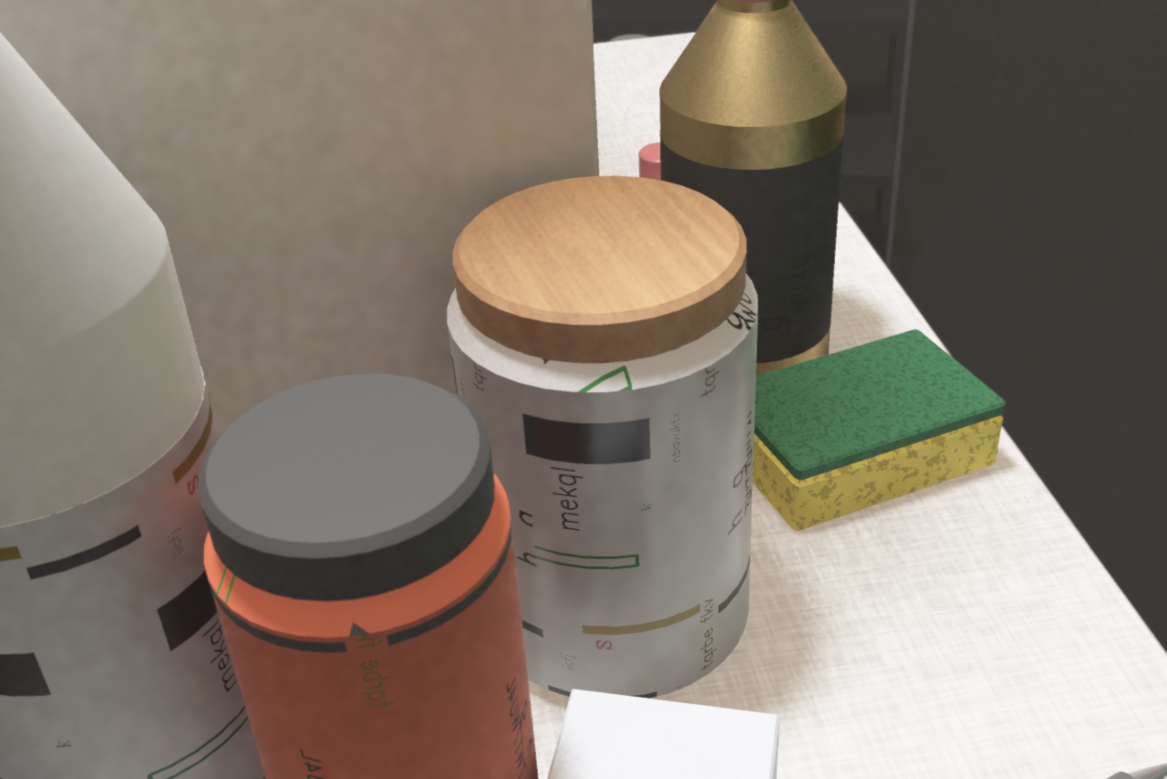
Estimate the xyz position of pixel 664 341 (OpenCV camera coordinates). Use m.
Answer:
(0.020, -0.012, 0.337)

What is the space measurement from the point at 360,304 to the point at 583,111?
0.087 metres

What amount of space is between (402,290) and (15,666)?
6.29 inches

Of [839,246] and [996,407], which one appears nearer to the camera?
[996,407]

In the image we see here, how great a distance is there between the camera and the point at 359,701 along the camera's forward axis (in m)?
0.265

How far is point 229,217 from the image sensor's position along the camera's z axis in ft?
1.193

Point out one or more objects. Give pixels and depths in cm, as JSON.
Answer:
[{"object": "sponge", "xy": [869, 428], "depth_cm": 46.9}]

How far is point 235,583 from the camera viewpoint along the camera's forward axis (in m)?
0.264

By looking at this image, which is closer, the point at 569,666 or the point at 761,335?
the point at 569,666

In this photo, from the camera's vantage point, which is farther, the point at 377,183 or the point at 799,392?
the point at 799,392

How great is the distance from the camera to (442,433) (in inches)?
10.73

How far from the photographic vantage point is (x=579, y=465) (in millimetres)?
352

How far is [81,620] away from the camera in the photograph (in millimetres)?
279

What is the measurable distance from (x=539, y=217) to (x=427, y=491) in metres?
0.135

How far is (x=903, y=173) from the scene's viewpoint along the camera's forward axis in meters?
2.357

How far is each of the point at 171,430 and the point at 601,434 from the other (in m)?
0.112

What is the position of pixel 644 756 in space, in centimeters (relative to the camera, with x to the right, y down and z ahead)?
(1.4, 8.7, 31.7)

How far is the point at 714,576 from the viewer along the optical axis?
39.0 cm
